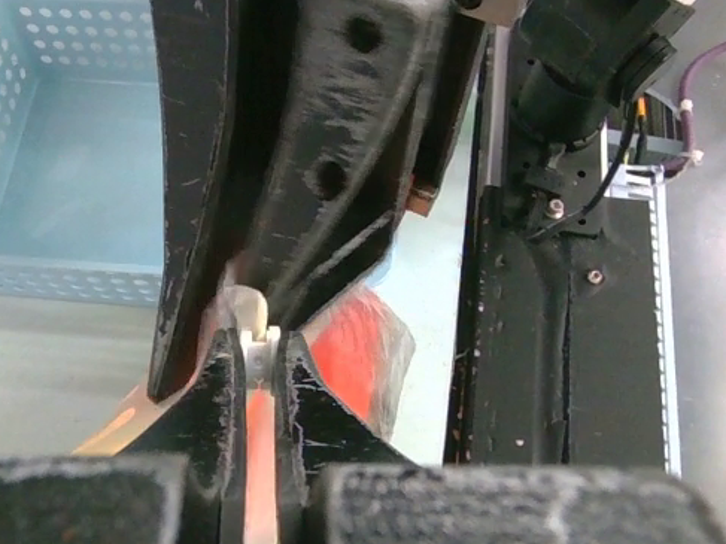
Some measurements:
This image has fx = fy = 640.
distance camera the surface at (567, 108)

0.460 metres.

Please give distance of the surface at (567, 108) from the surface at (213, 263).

0.364 metres.

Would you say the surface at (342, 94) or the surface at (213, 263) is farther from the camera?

The surface at (213, 263).

